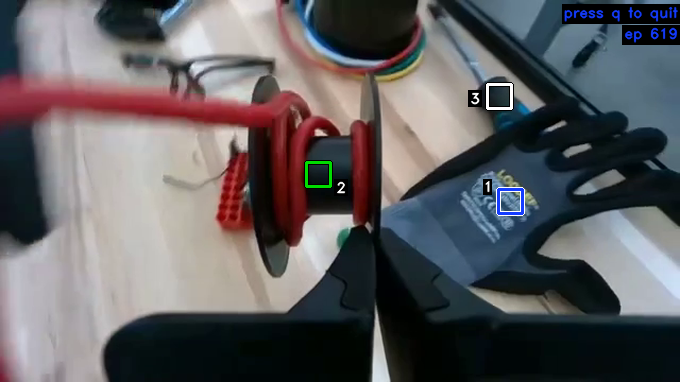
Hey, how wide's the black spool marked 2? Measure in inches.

approximately 0.6 in

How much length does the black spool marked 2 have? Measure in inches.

approximately 1.0 in

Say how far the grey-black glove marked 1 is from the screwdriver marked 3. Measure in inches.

approximately 4.3 in

